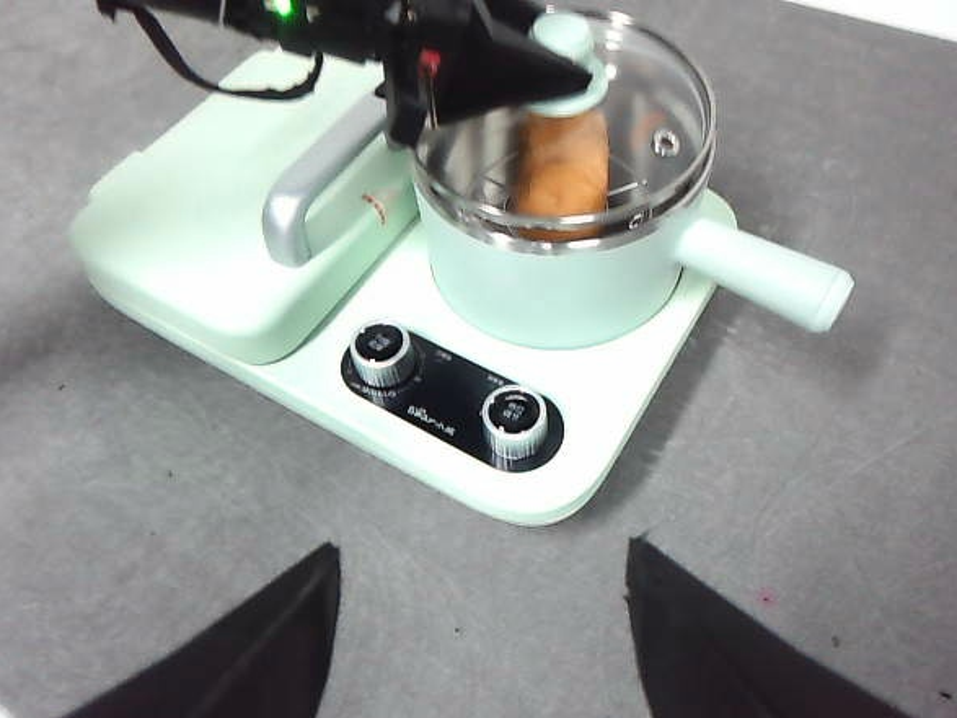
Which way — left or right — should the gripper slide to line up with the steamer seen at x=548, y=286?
right

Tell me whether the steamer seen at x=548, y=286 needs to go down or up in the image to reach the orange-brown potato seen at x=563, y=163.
up

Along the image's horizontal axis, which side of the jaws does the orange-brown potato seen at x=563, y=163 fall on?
right

